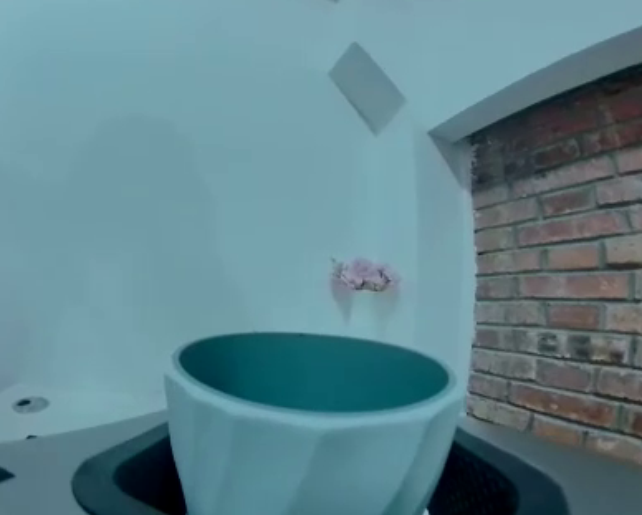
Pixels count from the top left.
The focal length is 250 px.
Query: Measure the point at (x=515, y=411) to the point at (x=224, y=73), straight line. Use cm.
Result: 97.8 centimetres.
Query: Give me the range from the camera to the point at (x=497, y=100). Use cm.
Result: 41.1 centimetres.
Query: how far apart the point at (x=508, y=129) and the point at (x=378, y=159)
Use cm.
Result: 32.3 centimetres.
Query: How much distance separates the camera from the point at (x=210, y=179) (cm)?
Result: 47.8 centimetres.
Query: What's the depth of the point at (x=508, y=129) in this frame (cm)?
Result: 47.6 centimetres.
